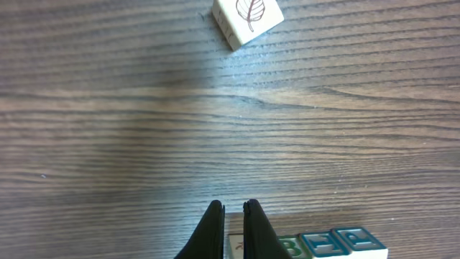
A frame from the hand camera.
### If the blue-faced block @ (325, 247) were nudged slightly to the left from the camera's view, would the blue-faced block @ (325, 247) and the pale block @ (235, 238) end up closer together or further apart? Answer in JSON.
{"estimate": "closer together"}

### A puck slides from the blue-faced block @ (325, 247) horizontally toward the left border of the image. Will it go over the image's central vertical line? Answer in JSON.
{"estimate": "yes"}

